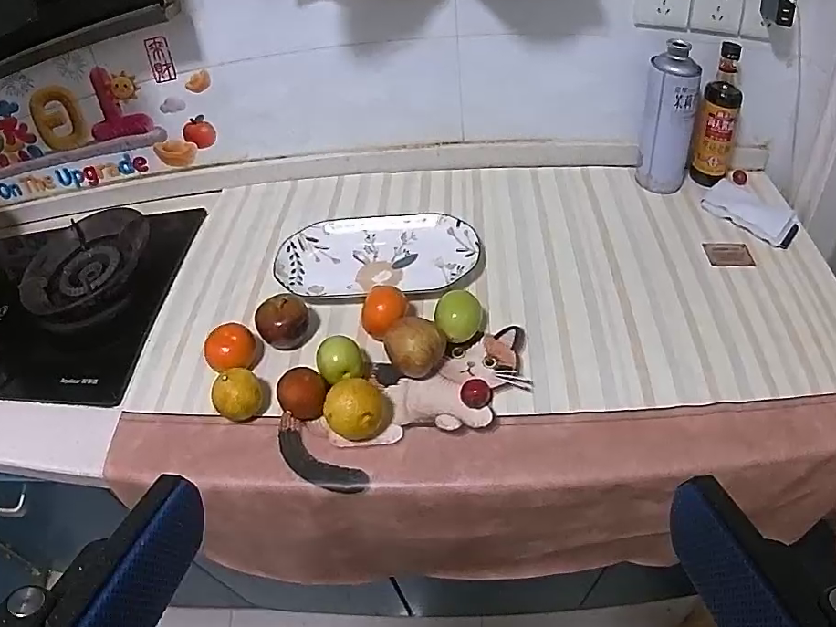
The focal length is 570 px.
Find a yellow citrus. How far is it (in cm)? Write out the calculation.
Pixel: (358, 409)
Endpoints: (332, 386), (380, 435)
Span in the image = sqrt((380 - 332)**2 + (435 - 386)**2) = 69 px
True span ~ 6.9 cm
Depth = focal length * true span / span in the image = 570 * 6.9 / 69 = 57.0 cm
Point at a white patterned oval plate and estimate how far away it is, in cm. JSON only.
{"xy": [379, 257], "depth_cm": 76.6}
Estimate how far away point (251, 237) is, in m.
0.831
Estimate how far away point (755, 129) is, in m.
0.834
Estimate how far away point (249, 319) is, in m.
0.713
